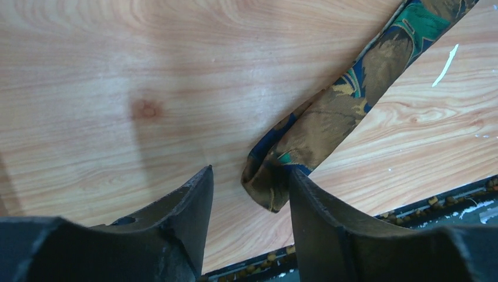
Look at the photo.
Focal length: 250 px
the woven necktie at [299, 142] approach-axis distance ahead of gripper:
0.01 meters.
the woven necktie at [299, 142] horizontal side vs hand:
Right.
